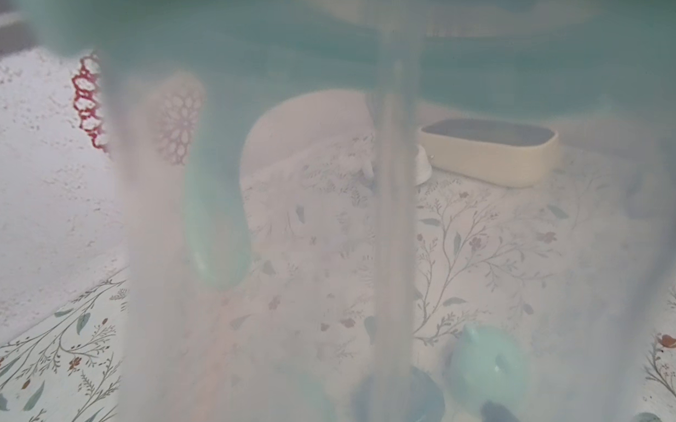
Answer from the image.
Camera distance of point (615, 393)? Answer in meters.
0.268

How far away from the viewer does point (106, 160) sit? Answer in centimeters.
51.0

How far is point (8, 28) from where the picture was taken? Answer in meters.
0.419

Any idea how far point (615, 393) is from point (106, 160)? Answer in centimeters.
60.8

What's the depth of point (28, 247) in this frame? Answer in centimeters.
47.3

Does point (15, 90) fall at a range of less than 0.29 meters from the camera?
No

